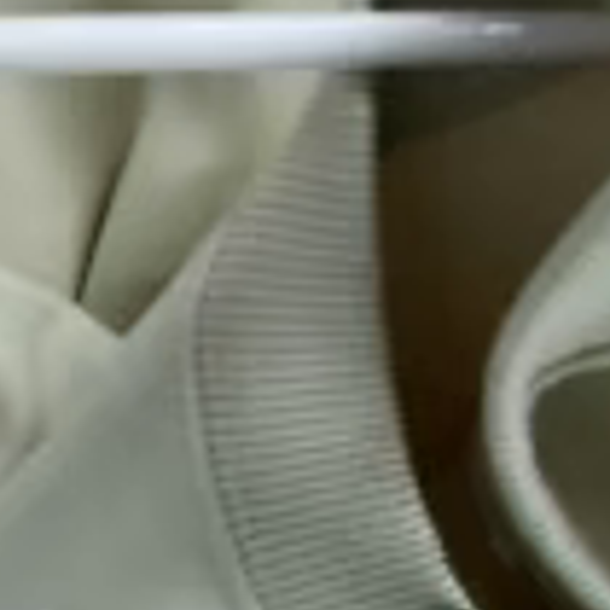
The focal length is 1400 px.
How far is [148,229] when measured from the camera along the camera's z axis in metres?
0.314

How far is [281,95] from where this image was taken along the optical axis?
0.330 m

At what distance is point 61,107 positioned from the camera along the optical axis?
1.008 feet

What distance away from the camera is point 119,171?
31.3 centimetres

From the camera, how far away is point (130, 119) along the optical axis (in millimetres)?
314

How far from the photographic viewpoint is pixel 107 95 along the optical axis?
0.312m

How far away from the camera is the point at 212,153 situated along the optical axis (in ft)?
1.060

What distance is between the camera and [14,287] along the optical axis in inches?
11.47

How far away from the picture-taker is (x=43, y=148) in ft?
1.000
